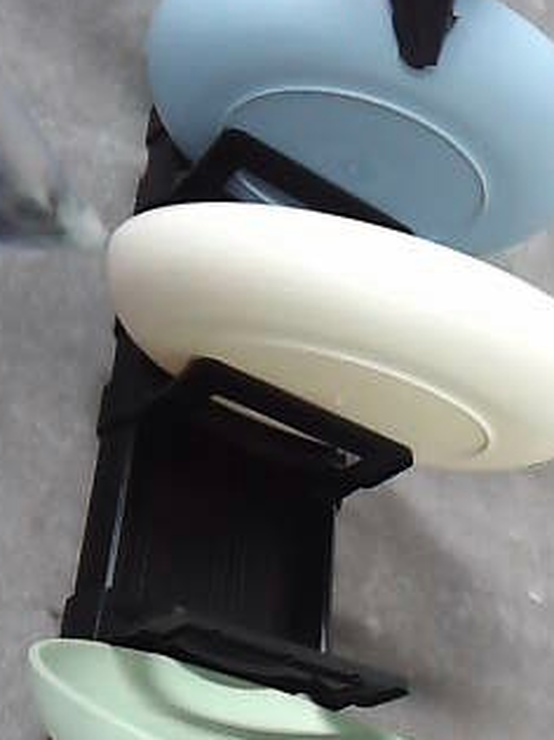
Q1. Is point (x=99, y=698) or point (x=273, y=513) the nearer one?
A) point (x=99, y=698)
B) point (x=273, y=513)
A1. A) point (x=99, y=698)

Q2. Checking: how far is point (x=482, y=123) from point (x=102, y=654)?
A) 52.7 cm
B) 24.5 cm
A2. B) 24.5 cm

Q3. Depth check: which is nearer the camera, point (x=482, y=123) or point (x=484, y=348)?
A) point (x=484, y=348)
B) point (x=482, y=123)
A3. A) point (x=484, y=348)

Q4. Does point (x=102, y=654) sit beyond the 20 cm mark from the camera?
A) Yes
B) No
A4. A) Yes

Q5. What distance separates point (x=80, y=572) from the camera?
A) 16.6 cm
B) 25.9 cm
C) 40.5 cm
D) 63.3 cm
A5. C) 40.5 cm

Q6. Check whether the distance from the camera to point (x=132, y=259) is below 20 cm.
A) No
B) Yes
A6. A) No

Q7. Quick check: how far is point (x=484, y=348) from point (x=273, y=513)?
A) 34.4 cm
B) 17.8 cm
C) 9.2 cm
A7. B) 17.8 cm

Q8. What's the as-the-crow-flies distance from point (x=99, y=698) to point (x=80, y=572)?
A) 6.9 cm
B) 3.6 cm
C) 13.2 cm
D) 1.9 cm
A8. A) 6.9 cm

